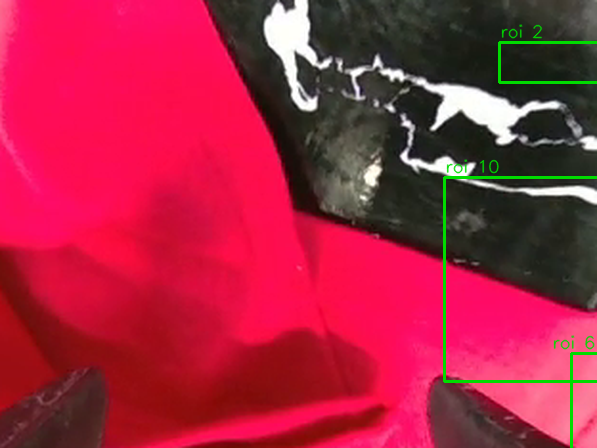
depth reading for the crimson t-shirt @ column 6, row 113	14.6 centimeters
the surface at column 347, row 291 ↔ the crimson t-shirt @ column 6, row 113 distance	7.9 centimeters
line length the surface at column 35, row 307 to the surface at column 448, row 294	9.4 centimeters
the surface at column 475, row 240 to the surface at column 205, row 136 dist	5.9 centimeters
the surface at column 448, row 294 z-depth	15.8 centimeters
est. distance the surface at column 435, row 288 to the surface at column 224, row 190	4.9 centimeters
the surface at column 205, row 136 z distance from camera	15.3 centimeters
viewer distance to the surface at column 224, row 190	15.6 centimeters
